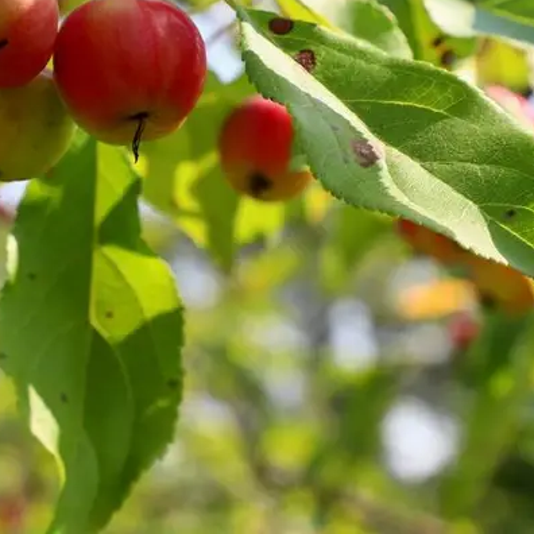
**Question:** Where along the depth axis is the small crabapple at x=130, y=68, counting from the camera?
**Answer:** 25.7 cm

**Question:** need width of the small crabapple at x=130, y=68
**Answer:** 2.4 cm

